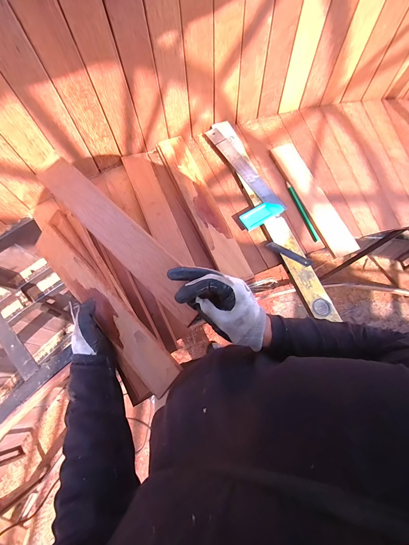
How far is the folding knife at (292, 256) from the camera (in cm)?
56.1
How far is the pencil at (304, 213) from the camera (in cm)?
61.4
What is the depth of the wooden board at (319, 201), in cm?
62.7
